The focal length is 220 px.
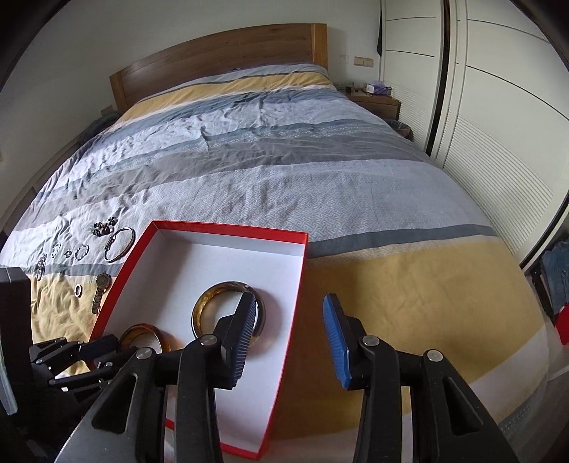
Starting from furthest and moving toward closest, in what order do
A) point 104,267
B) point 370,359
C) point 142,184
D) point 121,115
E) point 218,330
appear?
1. point 121,115
2. point 142,184
3. point 104,267
4. point 218,330
5. point 370,359

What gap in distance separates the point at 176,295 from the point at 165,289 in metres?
0.019

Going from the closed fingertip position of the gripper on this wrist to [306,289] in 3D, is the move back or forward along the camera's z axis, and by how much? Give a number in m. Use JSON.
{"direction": "forward", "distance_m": 0.085}

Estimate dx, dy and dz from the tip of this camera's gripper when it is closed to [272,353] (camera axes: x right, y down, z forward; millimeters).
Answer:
(-16, 62, 49)

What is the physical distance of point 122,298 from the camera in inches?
7.72

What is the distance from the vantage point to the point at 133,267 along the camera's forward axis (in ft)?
0.714

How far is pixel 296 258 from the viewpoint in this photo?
241mm

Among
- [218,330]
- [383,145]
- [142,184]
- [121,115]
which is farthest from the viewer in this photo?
[121,115]

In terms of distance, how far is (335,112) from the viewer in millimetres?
611

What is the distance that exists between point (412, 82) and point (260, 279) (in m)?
1.633

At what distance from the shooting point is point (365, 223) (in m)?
0.265

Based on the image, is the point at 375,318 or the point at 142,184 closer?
the point at 375,318

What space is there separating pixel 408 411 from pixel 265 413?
12.2 centimetres

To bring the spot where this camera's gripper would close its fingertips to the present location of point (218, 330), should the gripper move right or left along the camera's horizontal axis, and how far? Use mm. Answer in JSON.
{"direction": "left", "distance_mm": 31}

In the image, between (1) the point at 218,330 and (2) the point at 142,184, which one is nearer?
(1) the point at 218,330

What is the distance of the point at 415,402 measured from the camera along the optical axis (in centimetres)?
4.8

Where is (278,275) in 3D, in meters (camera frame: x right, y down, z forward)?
(-0.012, 0.034, 0.230)

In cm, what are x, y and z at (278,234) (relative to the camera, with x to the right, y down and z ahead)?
(-1.2, -0.9, 22.5)

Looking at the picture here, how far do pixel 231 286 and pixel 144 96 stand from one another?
2.027 metres

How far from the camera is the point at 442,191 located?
312 millimetres

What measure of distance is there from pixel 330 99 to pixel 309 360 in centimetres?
91.8

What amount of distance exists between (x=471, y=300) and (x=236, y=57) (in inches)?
73.97

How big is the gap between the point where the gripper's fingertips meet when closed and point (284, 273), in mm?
102

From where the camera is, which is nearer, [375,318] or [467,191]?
[375,318]

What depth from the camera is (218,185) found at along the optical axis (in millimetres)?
340

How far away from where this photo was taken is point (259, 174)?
0.353 metres

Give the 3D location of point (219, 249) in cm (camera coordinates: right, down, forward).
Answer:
(-8.4, 0.8, 25.7)
